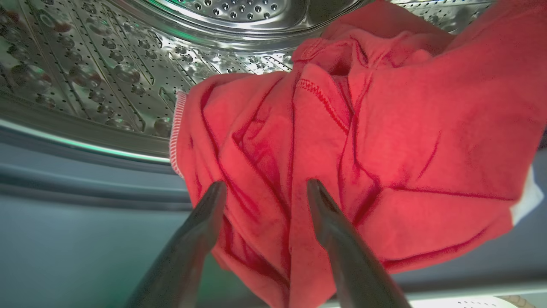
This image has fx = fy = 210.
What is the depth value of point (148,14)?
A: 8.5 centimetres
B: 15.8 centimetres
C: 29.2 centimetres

C

